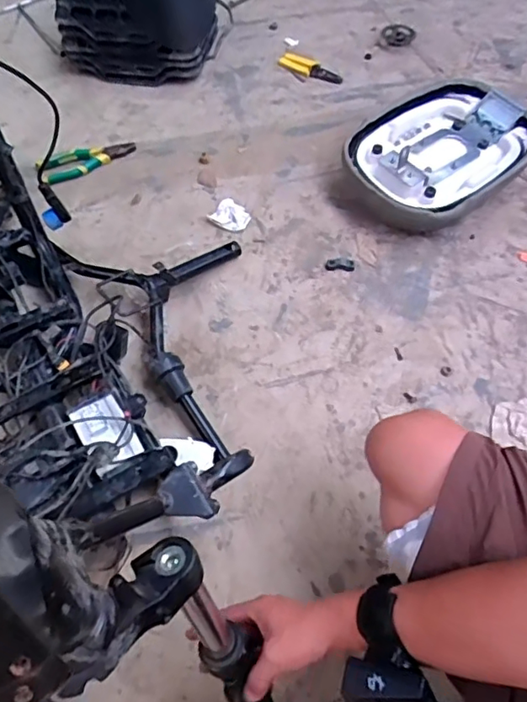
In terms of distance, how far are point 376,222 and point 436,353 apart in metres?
0.287

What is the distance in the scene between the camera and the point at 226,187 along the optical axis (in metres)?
1.099

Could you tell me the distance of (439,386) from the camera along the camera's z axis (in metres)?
0.876

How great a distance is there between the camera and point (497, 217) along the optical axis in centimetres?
108.0

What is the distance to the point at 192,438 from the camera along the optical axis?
78.9 centimetres

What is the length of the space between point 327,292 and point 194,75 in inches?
25.93

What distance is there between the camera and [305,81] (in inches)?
51.38

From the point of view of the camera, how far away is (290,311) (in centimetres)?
94.9

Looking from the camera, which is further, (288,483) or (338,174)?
(338,174)

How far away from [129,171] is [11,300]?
0.405 metres

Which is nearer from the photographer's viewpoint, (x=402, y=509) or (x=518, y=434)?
(x=402, y=509)

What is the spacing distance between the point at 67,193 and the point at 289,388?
593 millimetres

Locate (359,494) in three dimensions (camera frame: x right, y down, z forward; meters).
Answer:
(0.136, 0.205, 0.785)

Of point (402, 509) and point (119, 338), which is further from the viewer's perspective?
point (119, 338)

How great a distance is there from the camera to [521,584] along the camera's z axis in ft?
1.281

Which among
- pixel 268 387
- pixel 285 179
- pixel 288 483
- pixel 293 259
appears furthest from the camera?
pixel 285 179

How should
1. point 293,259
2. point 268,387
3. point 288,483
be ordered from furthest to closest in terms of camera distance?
point 293,259 > point 268,387 > point 288,483

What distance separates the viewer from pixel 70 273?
36.35 inches

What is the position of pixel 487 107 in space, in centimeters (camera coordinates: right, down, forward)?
(46.9, -50.9, 114.9)

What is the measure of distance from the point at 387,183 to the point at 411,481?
65.5 centimetres

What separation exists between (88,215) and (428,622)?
911 millimetres

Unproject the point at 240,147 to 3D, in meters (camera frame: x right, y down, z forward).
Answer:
(-0.049, -0.428, 1.158)

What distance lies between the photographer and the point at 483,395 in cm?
86.7
